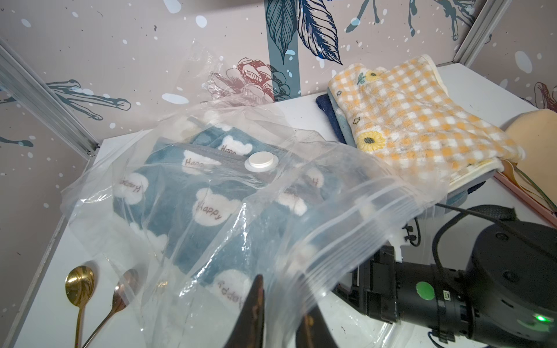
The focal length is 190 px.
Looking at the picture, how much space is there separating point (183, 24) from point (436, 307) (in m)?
0.625

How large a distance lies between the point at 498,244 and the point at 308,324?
0.592ft

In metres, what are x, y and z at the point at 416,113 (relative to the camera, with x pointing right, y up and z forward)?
(0.263, 0.100, 0.369)

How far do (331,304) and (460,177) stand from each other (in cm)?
26.3

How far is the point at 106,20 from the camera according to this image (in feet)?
1.335

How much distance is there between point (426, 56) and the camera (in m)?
0.444

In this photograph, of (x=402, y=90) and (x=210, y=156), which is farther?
(x=402, y=90)

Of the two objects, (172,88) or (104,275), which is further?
(172,88)

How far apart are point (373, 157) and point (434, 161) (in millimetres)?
87

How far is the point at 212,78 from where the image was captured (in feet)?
1.769

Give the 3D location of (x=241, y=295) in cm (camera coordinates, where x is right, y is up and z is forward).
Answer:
(-4.4, -14.5, 24.2)

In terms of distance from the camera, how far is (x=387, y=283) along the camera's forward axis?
197 mm

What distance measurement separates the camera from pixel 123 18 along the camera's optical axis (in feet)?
1.352

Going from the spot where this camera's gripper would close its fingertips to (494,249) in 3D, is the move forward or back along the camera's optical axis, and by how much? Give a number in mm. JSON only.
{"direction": "forward", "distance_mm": 53}

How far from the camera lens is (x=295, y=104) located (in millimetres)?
567

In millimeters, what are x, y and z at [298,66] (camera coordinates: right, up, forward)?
(64, 288, 580)

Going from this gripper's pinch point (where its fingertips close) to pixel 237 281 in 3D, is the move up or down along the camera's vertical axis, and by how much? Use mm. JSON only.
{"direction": "down", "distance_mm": 81}

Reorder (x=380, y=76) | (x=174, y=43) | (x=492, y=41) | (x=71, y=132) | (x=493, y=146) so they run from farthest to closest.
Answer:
1. (x=492, y=41)
2. (x=71, y=132)
3. (x=174, y=43)
4. (x=380, y=76)
5. (x=493, y=146)

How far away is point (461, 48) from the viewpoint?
65.9 cm

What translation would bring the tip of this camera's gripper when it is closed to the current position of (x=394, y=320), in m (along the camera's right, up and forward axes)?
(0.109, -0.081, 0.086)

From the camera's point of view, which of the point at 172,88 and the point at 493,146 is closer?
the point at 493,146

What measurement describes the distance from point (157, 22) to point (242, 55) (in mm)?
194

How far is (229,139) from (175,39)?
27.7cm

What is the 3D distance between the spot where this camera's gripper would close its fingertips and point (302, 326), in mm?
30

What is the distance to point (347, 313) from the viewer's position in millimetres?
273

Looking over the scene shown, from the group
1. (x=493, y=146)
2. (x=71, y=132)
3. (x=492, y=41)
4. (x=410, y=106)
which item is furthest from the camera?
(x=492, y=41)

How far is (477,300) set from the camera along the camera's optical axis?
0.163 metres
